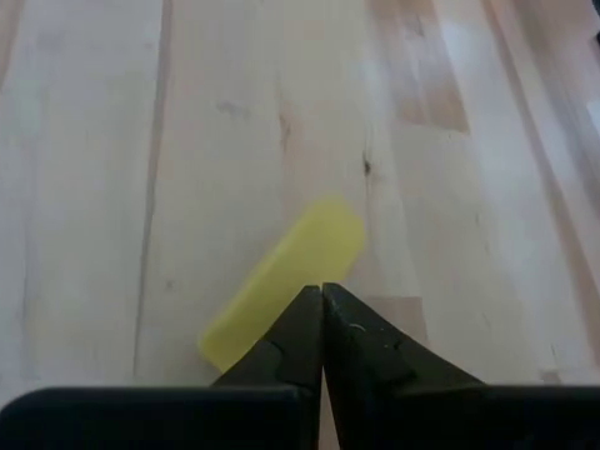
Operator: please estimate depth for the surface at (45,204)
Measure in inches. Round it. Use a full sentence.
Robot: Seen from the camera, the surface at (45,204) lies at a depth of 4 in.
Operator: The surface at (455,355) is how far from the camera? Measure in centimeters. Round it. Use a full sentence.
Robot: Along the camera's viewing axis, the surface at (455,355) is 14 cm out.
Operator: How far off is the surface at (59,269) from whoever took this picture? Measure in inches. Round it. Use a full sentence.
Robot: From the lens, the surface at (59,269) is about 4 in away.
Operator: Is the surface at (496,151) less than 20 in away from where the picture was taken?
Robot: yes
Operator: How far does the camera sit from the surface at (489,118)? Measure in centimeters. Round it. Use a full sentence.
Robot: The distance between the lens and the surface at (489,118) is 19 cm.
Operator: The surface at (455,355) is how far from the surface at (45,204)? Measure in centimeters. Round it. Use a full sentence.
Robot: The surface at (455,355) lies at a distance from the surface at (45,204) of about 14 cm.
